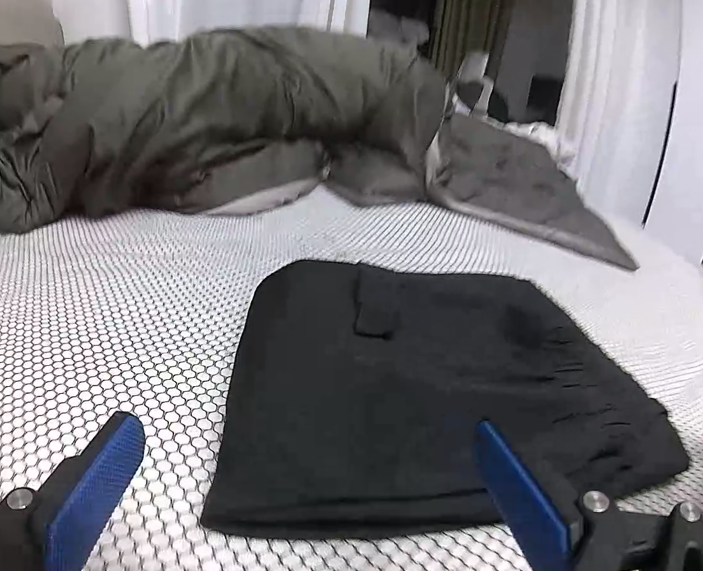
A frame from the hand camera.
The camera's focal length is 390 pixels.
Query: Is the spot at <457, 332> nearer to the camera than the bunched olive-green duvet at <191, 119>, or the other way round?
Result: the spot at <457, 332>
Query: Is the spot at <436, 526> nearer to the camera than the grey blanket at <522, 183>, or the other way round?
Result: the spot at <436, 526>
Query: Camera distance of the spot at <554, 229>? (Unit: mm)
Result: roughly 723mm
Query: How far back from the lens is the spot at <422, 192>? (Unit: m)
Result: roughly 0.80m
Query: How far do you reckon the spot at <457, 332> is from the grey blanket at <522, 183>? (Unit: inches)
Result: roughly 30in
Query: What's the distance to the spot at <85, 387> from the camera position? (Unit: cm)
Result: roughly 22cm
